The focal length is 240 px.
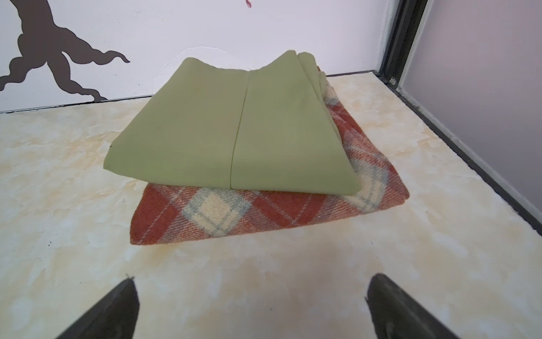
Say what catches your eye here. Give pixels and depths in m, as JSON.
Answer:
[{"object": "olive-green skirt", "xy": [217, 135], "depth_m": 0.227}]

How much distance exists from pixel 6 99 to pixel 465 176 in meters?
0.73

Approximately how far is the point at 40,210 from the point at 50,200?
1.4 centimetres

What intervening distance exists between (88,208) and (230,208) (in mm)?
171

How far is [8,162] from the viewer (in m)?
0.30

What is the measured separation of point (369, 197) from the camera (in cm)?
21.8

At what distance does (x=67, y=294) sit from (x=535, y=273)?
37.6 cm

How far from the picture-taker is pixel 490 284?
0.20m

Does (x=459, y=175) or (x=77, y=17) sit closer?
(x=459, y=175)

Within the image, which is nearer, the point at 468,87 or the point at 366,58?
the point at 468,87

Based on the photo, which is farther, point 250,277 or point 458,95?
point 458,95

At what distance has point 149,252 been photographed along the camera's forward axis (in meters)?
0.22

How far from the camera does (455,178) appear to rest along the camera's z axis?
0.887 ft

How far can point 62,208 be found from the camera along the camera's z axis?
0.25 m

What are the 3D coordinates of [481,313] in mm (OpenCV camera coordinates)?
(149, 95, 184)

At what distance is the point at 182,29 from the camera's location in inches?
15.65

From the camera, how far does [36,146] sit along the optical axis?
1.069 feet

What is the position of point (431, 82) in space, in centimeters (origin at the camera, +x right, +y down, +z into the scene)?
(26.4, -13.4, 40.6)
